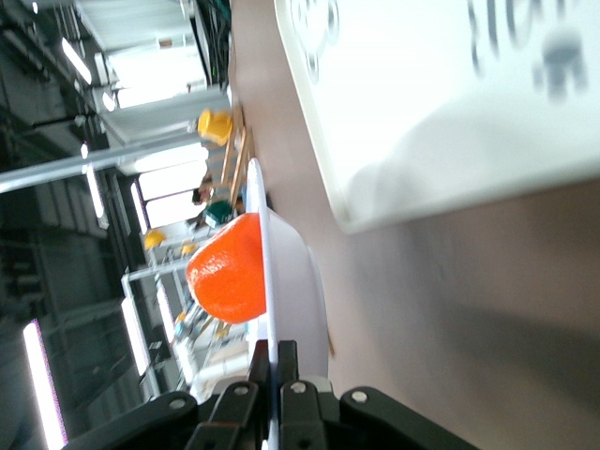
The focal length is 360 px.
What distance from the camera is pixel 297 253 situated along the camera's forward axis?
0.192 metres

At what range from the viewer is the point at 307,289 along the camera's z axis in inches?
7.27

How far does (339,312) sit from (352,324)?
0.048 m

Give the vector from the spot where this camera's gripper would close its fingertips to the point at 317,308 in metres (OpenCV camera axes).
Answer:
(0.018, -0.018, 0.022)

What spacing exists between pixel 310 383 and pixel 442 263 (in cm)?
15.0

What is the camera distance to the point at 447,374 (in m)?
0.264

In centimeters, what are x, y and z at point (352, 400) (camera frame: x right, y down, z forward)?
(1.5, 5.2, 10.8)

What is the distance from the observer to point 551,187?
14.5cm

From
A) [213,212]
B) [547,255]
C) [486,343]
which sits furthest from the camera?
[213,212]

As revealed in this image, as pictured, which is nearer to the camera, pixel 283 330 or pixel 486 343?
pixel 283 330

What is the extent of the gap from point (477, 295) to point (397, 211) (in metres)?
0.086

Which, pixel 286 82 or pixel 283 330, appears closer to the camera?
pixel 283 330

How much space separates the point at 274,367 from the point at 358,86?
0.219 metres

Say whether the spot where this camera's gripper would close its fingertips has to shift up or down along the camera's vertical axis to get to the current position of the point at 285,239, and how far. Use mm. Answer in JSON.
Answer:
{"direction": "up", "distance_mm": 53}

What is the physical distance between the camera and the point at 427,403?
0.309 metres

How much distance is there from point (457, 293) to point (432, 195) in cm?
6.5

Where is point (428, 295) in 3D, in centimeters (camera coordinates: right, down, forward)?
(9.3, 5.1, 26.5)

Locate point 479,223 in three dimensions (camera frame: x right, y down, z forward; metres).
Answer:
(0.095, -0.002, 0.194)

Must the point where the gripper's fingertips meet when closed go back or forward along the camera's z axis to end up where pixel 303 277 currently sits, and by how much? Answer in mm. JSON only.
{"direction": "forward", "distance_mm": 22}

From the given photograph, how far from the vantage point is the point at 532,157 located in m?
0.147

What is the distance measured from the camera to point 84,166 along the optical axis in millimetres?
1181

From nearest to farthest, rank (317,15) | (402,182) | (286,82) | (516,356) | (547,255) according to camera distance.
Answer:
(547,255)
(516,356)
(402,182)
(317,15)
(286,82)

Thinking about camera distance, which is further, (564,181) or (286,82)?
(286,82)

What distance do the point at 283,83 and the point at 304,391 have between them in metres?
0.464

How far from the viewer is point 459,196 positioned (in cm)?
19.7

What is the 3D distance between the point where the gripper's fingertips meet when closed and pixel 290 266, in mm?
44

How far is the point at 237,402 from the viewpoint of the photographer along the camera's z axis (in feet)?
0.362
